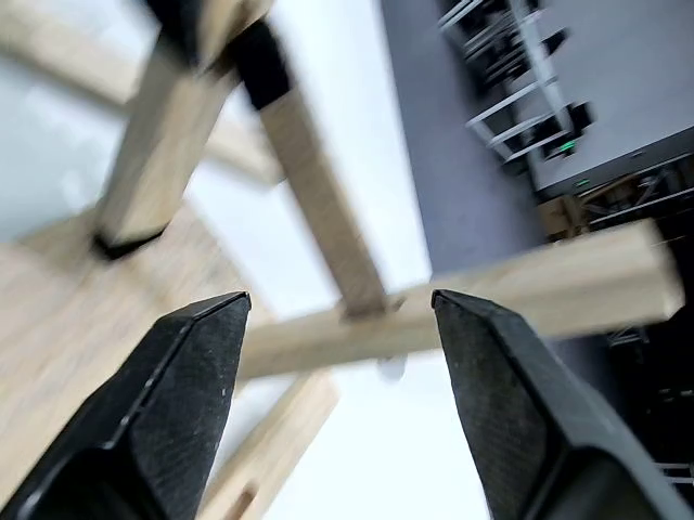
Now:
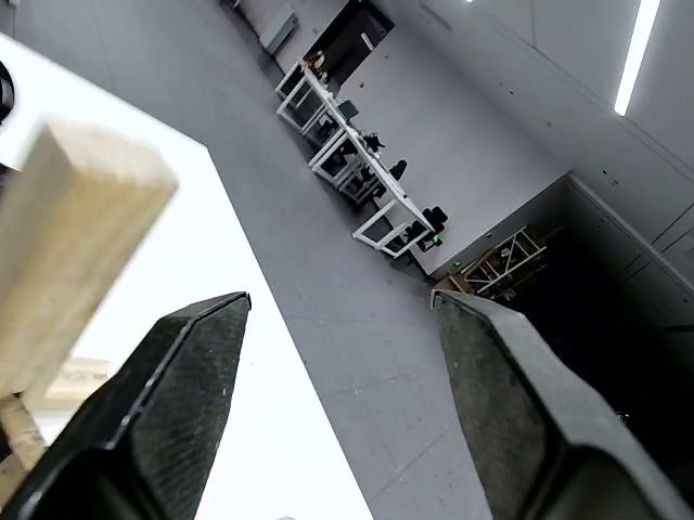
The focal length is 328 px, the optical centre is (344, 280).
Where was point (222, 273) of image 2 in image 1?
[363, 110]
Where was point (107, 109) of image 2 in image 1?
out of view
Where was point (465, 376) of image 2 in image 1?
on the gripper
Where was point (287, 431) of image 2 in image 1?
[400, 272]
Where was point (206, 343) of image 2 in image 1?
on the gripper
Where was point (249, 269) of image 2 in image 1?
[386, 114]
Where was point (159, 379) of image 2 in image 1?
on the gripper
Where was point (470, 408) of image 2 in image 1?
on the gripper
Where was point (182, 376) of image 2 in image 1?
on the gripper
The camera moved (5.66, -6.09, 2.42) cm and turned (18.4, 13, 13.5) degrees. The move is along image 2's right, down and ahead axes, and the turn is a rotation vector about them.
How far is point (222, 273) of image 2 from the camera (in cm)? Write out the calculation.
In image 1: (363, 110)
Lens distortion: small
With the camera's turn undone = (363, 110) rotated by (-18.4, -13, -13.5) degrees = (264, 234)
Shift in x = 264 − 222 = 42 px
Pixels from centre = 264 − 344 = -80 px
Depth = (focal length × move right − pixels from centre × move ahead) ÷ shift = (328 × 5.66 − (-80) × 2.42) ÷ 42 = (1856.48 − (-193.6)) ÷ 42 = 2050.08 ÷ 42 = 48.8 cm
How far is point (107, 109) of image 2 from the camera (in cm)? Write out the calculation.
In image 1: out of view, so can't triangulate
Estimated depth ≈ 51.2 cm
